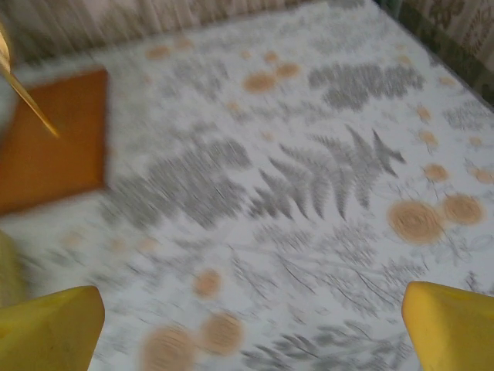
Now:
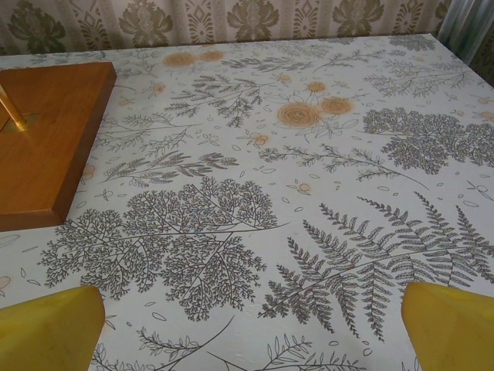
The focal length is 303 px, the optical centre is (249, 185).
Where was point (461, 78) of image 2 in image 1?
[384, 30]
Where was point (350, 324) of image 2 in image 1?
[303, 213]
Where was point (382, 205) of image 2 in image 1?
[322, 138]
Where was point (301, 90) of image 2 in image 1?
[259, 62]
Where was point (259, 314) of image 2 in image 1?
[247, 217]
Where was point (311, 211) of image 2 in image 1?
[273, 150]
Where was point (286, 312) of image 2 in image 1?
[263, 213]
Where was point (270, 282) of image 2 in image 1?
[250, 198]
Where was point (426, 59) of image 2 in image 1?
[357, 16]
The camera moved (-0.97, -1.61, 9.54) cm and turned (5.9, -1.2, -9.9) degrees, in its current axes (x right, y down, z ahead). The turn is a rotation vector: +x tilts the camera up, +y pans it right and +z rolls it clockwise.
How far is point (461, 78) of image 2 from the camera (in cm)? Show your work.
In image 1: (384, 30)
Lens distortion: small
Without the rotation = (384, 30) rotated by (-5.9, 1.2, 9.9) degrees = (407, 91)
Shift in x = 407 - 461 = -54 px
Pixels from centre = 407 - 249 = 158 px
Depth = (focal length * move right - pixels from centre * move ahead) / shift = (303 * (-0.97) - 158 * 9.54) / (-54) = (-293.91 - 1507.32) / (-54) = -1801.23 / (-54) = 33.4 cm
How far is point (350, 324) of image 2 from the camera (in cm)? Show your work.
In image 1: (303, 213)
Lens distortion: small
Without the rotation = (303, 213) rotated by (-5.9, 1.2, 9.9) degrees = (302, 255)
Shift in y = 255 - 324 = -69 px
Pixels from centre = 255 - 185 = 70 px
Depth = (focal length * move down - pixels from centre * move ahead) / shift = (303 * (-1.61) - 70 * 9.54) / (-69) = (-487.83 - 667.8) / (-69) = -1155.63 / (-69) = 16.7 cm
